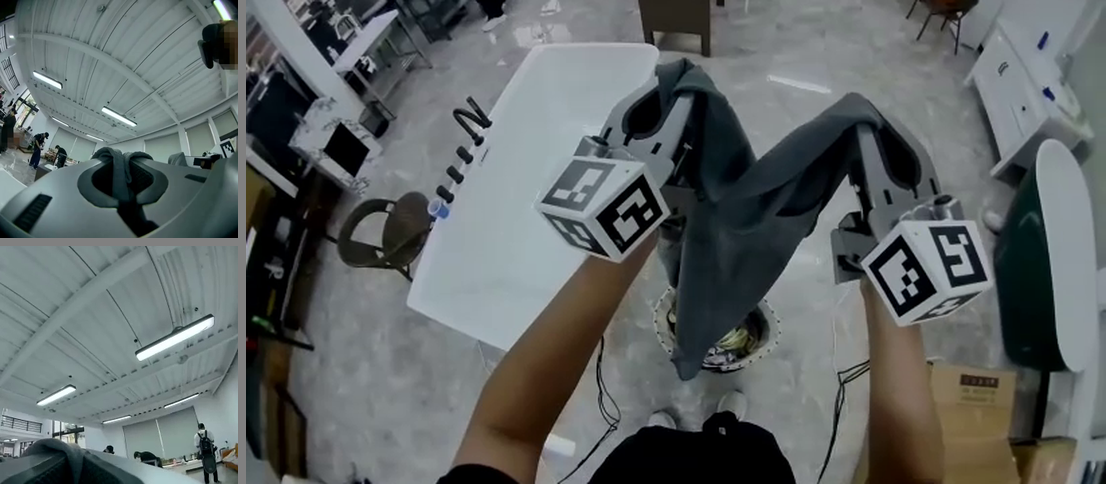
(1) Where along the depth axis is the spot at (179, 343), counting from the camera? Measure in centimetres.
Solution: Maybe 242 cm.
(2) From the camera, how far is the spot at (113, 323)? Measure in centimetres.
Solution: Roughly 175 cm from the viewpoint.
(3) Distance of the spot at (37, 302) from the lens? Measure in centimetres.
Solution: About 120 cm.
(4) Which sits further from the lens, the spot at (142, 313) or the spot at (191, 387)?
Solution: the spot at (191, 387)
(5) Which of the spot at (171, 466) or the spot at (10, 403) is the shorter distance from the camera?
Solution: The spot at (10, 403) sits closer.
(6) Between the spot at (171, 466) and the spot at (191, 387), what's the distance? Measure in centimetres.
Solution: My estimate is 313 cm.
